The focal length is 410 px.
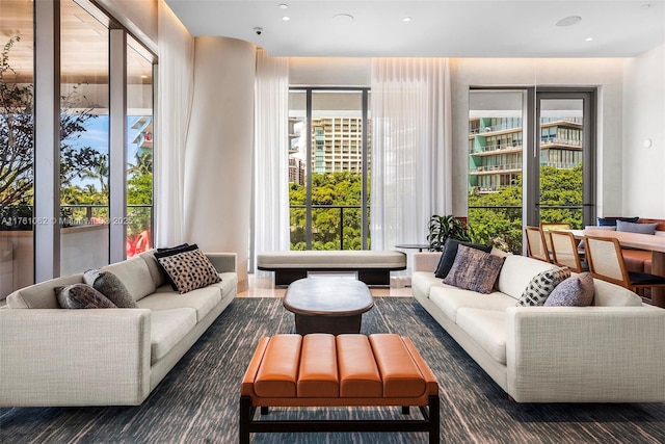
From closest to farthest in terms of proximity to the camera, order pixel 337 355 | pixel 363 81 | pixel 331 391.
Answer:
pixel 331 391 < pixel 337 355 < pixel 363 81

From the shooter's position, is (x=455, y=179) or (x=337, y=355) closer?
(x=337, y=355)

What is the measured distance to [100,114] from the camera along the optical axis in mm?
3904

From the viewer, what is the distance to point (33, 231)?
3025 mm

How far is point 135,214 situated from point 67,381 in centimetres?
276

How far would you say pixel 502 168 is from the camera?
6.51m

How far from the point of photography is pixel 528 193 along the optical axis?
6.43 meters

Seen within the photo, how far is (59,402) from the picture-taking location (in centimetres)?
211

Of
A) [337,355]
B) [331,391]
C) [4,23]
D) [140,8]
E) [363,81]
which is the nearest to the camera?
[331,391]

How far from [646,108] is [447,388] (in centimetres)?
571

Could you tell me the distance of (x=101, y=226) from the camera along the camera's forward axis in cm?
397

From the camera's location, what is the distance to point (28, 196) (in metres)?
2.99

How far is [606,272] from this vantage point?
3699mm

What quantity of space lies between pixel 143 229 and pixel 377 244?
3.25m

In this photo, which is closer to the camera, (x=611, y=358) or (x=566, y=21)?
(x=611, y=358)

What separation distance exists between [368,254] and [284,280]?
1190 mm

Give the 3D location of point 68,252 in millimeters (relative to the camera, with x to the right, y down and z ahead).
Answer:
(-2249, 256, 3455)

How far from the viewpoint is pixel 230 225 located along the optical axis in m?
5.35

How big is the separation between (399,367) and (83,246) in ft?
10.5

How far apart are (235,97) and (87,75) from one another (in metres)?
1.87

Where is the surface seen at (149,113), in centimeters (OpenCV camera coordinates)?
(-216, -127, 479)

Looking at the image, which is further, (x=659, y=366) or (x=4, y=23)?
(x=4, y=23)

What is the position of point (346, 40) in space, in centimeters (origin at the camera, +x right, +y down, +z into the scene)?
(18, -230, 514)
